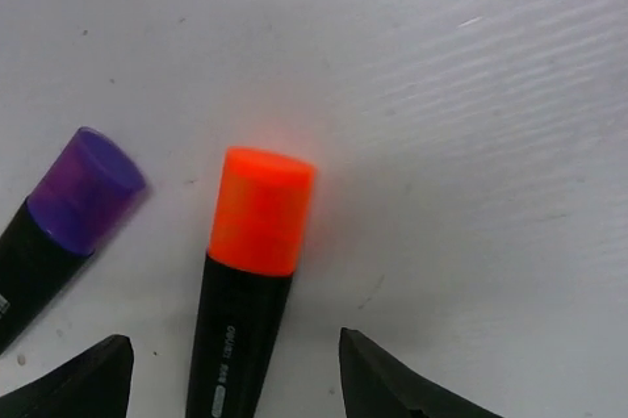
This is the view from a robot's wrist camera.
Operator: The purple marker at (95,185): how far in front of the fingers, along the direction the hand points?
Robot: approx. 1.6 inches
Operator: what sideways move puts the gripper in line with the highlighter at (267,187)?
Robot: right by 0.4 inches
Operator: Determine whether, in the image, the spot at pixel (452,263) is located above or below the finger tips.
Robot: above
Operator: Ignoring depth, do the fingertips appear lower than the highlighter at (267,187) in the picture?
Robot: yes
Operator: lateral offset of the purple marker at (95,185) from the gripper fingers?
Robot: left by 1.7 inches
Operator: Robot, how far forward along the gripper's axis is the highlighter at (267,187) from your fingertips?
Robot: approx. 1.2 inches
